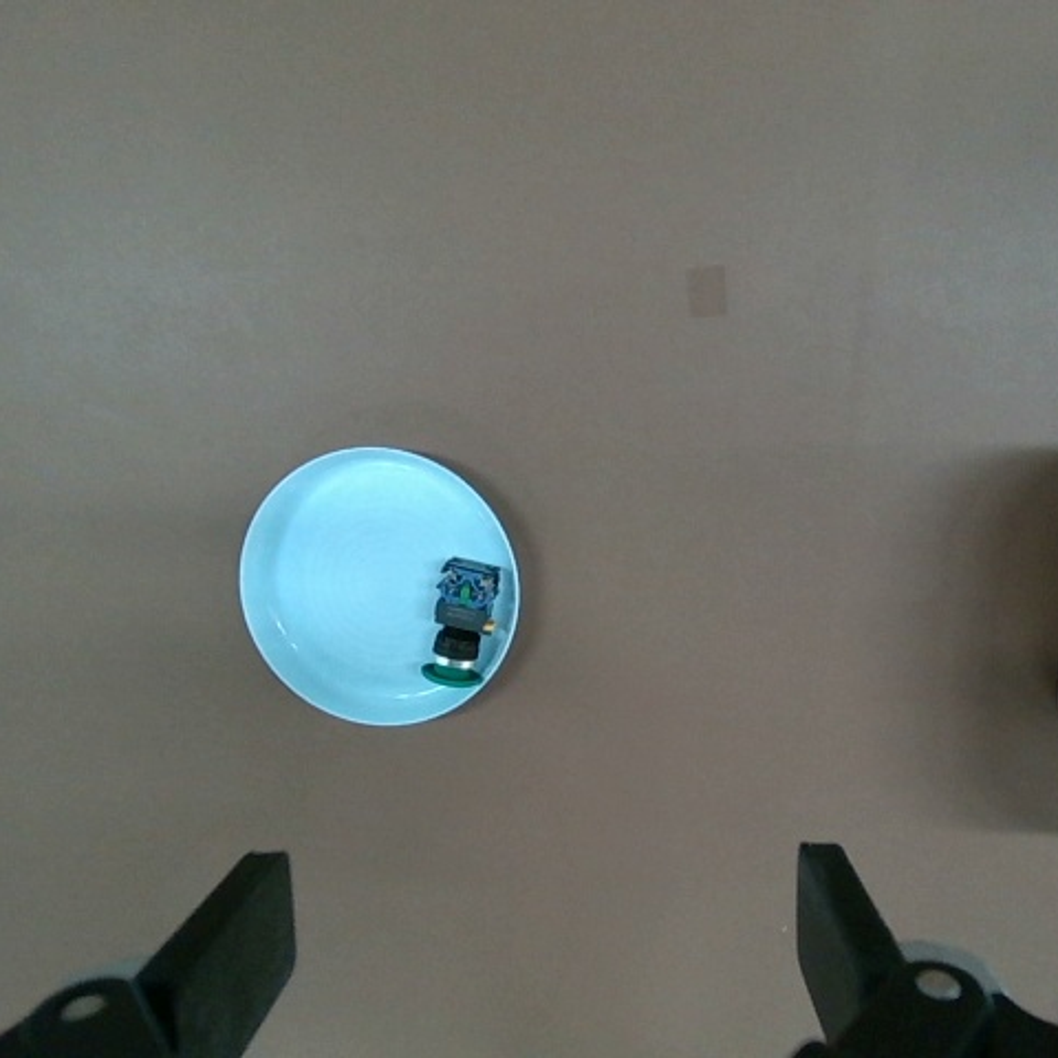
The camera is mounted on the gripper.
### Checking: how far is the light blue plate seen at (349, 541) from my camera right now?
57 centimeters

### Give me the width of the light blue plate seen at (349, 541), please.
18 centimeters

